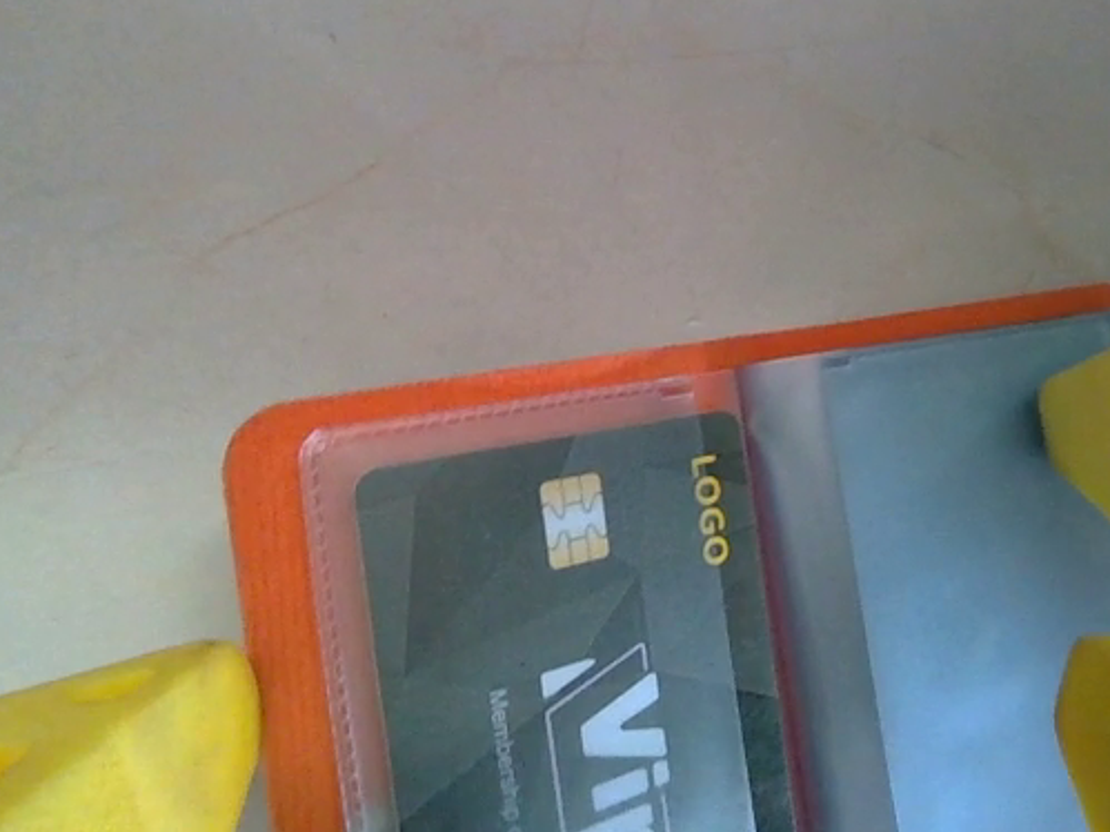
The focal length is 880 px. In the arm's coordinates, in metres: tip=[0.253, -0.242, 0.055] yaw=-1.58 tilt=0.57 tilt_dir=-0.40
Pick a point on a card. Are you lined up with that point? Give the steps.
Card: at (575, 648)
Where the gripper would land: (624, 647)
Error right in the picture ≈ -0.006 m
Error up in the picture ≈ 0.001 m
Picture right, in the arm's axes = (cos(yaw), sin(yaw)) = (cos(-1.58), sin(-1.58)) = (-0.009, -1.000)
Picture up, in the arm's axes = (-sin(yaw), cos(yaw)) = (1.000, -0.009)
Move = error right × picture right + error up × picture up = -0.006 × (-0.009, -1.000) + 0.001 × (1.000, -0.009) = (0.001, 0.006) m
Goal = tip + move = (0.253, -0.242) + (0.001, 0.006) = (0.254, -0.236) m
Length of the move = √(0.001² + 0.006²) = 0.006 m
Lined up (within 0.02 m)? 0.006 < 0.02, so yes
